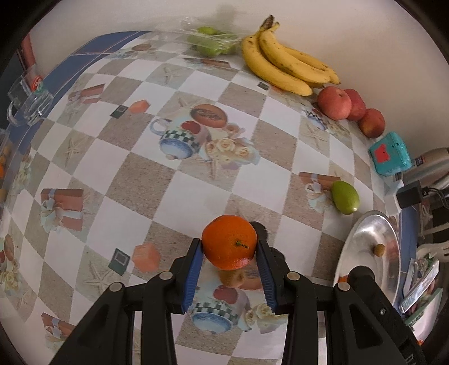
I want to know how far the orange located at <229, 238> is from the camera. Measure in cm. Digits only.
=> 10.6
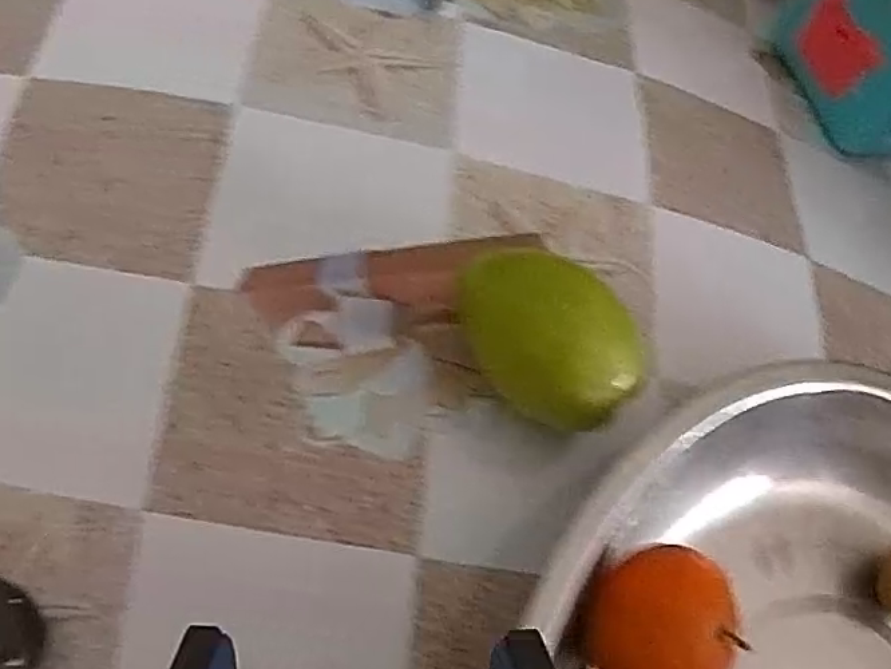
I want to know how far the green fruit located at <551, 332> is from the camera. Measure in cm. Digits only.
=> 18.6
